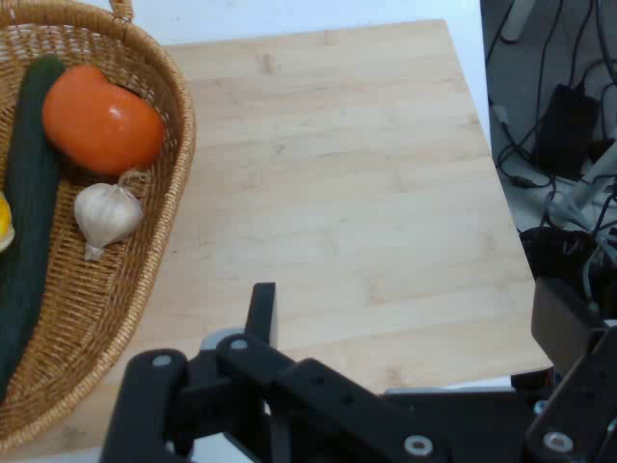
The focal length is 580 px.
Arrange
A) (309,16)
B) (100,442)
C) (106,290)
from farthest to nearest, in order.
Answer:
(309,16)
(106,290)
(100,442)

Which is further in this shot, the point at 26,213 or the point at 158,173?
the point at 158,173

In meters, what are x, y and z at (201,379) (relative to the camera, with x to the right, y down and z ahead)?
(-0.024, 0.033, 0.131)

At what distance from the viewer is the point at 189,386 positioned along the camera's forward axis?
12.8cm

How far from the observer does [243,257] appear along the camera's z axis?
48.1 cm

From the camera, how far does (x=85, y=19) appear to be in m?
0.499

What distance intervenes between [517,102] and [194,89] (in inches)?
39.23

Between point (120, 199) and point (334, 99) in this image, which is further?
point (334, 99)

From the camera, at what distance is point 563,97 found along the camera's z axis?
132.1 cm

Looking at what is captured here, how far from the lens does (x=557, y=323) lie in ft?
0.542

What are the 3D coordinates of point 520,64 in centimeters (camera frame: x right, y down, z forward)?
(49.7, -39.4, 138.9)

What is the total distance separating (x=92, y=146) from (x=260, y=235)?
0.148 m

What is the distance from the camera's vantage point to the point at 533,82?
4.485 ft

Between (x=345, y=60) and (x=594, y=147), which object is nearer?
(x=345, y=60)

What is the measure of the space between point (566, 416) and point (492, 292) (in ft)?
1.304

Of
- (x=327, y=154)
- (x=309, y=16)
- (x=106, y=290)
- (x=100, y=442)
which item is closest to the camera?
(x=100, y=442)

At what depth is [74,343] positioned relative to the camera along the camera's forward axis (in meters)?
0.438

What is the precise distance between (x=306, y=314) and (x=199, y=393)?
1.120 feet

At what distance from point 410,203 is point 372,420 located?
423 mm

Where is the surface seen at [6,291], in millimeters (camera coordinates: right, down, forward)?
(-198, 40, 386)

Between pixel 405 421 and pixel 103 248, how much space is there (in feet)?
1.317

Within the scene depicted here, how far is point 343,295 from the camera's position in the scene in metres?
0.474

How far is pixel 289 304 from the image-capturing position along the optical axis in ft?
1.534
